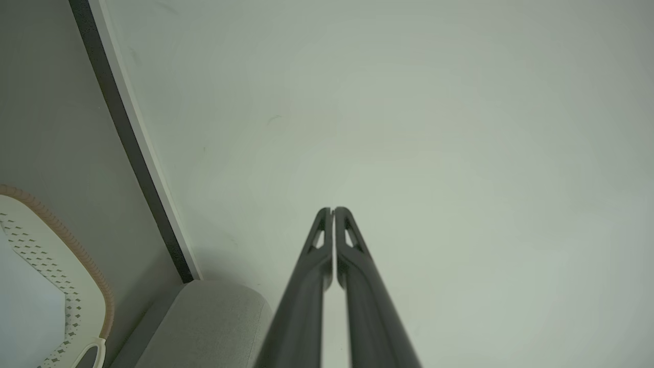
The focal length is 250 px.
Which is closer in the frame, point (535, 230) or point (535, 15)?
point (535, 15)

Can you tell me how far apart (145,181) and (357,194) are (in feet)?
1.812

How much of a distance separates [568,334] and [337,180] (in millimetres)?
1143

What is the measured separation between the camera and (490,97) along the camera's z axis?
1.700 ft

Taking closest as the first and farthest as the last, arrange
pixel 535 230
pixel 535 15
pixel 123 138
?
pixel 535 15, pixel 123 138, pixel 535 230

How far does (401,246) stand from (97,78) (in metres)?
0.850

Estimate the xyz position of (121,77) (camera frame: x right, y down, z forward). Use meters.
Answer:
(-0.428, -0.246, 0.501)

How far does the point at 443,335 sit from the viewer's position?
972 millimetres

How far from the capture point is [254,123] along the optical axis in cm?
55.8

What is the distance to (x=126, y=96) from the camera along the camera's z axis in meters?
0.520

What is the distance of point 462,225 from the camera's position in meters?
0.695

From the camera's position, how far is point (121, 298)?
585 millimetres

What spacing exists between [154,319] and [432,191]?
30.02 inches

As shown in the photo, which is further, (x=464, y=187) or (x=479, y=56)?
(x=464, y=187)

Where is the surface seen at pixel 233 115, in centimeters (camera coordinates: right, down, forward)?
(-20.6, -17.7, 54.8)

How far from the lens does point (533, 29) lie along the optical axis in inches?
17.73

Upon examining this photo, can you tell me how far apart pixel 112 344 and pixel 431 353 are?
3.666 ft

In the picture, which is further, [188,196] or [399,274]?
[399,274]

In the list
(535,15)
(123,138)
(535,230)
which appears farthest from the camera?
(535,230)

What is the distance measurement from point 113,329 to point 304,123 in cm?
65.2

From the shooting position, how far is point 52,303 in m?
0.360

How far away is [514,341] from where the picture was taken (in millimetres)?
976

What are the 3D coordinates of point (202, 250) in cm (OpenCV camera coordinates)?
(-38.7, 17.2, 76.7)
